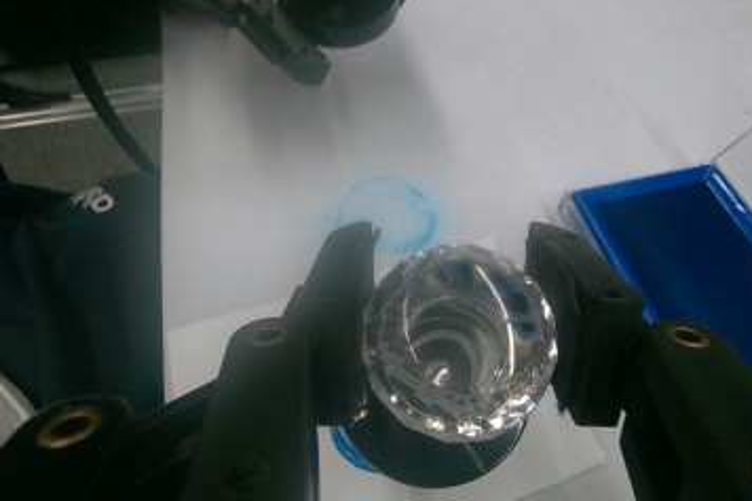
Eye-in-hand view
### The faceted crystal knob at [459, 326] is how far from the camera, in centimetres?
Approximately 8.0 centimetres

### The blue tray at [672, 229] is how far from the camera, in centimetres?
Approximately 21.7 centimetres

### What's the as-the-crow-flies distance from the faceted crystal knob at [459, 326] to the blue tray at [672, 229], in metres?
Approximately 0.181 metres

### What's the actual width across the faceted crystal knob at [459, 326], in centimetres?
Approximately 3.2 centimetres

